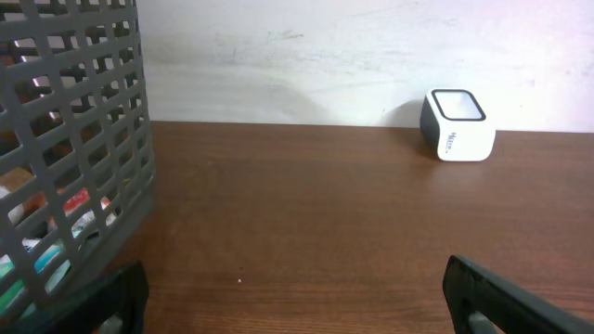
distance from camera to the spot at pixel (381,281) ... 29.2 cm.
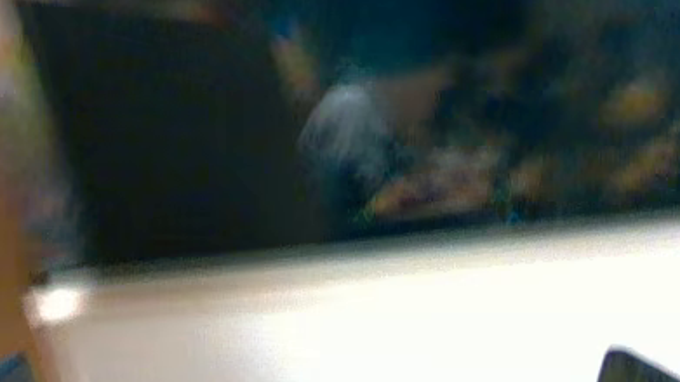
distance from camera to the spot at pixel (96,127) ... 64.1 cm.
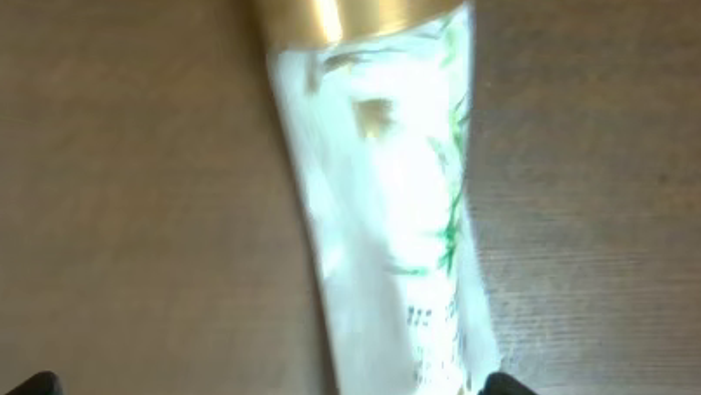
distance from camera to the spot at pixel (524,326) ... 22.0 cm.
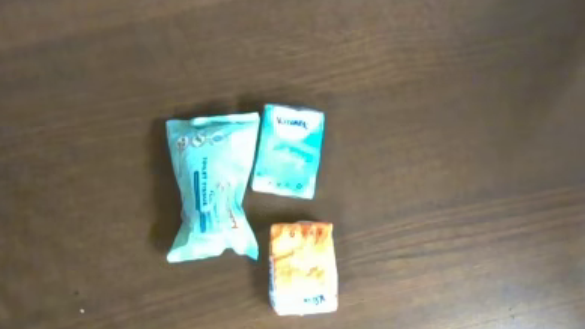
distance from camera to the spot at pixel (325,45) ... 46.3 cm.
